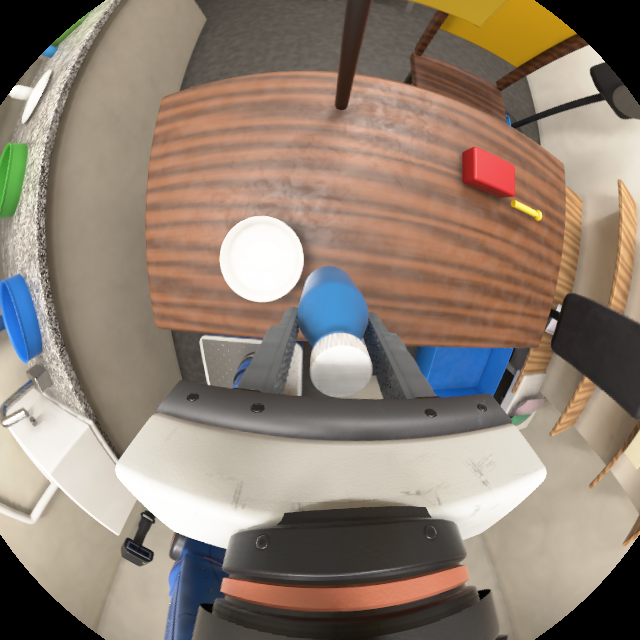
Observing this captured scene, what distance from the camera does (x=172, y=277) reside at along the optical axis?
0.507m

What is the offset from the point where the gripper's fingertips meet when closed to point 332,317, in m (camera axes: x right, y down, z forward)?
(-0.003, -0.003, -0.062)

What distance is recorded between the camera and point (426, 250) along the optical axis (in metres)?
0.483

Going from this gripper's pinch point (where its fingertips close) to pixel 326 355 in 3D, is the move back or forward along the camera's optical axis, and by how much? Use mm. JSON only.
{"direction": "back", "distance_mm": 98}

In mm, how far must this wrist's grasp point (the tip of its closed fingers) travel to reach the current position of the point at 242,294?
329

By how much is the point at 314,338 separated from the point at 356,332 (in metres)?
0.027

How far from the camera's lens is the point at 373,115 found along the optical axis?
36.9 centimetres

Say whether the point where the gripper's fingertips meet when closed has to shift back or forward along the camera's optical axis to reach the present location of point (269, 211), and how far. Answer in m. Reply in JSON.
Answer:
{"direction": "forward", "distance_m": 0.249}

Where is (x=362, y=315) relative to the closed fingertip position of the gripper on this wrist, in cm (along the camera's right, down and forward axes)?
(2.0, -0.5, -4.3)

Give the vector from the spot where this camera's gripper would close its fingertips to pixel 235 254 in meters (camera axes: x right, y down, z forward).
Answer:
(-0.197, -0.146, 0.268)

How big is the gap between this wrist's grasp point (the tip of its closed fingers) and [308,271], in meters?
0.318

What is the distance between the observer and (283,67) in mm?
757

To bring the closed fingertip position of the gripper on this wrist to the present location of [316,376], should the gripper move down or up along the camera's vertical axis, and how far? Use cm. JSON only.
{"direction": "down", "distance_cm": 2.7}

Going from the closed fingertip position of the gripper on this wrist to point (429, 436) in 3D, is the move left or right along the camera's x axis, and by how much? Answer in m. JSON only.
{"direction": "right", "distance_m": 0.023}

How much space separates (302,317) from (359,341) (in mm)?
65

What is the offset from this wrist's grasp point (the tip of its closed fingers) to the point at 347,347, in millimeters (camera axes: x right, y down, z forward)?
(3, 11, -99)

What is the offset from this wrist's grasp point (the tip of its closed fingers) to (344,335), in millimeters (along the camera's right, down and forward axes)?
(2, 6, -87)

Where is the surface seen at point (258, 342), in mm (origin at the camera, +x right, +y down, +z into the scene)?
(-292, 107, 1073)

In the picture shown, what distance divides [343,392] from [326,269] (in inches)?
6.07

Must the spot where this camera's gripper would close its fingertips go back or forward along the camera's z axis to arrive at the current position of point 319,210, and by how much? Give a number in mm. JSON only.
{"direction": "forward", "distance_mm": 249}
